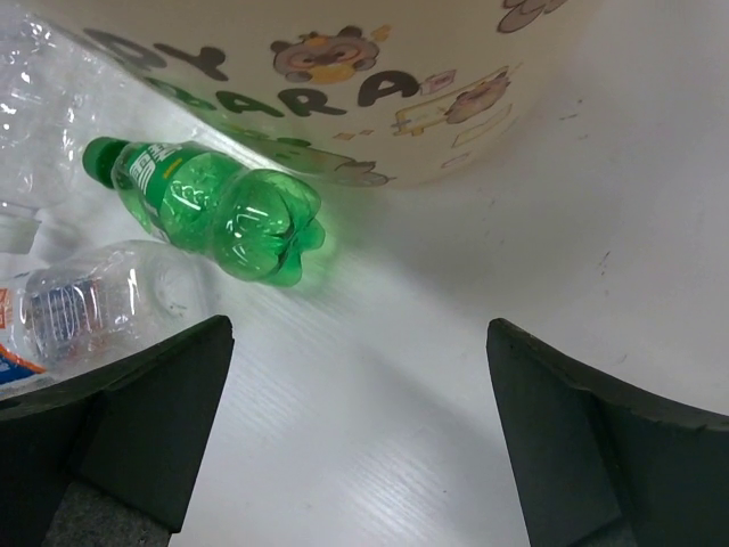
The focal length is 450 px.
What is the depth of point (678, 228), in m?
0.25
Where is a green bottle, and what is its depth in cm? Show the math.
Location: (236, 215)
Endpoints: (185, 250), (219, 152)
Apparent size = sqrt((219 - 185)^2 + (250 - 152)^2) = 104 px
Physical size: about 5.5 cm
Depth = focal length * physical size / apparent size = 450 * 5.5 / 104 = 23.8 cm
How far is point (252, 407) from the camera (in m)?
0.28
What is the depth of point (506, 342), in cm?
12.7
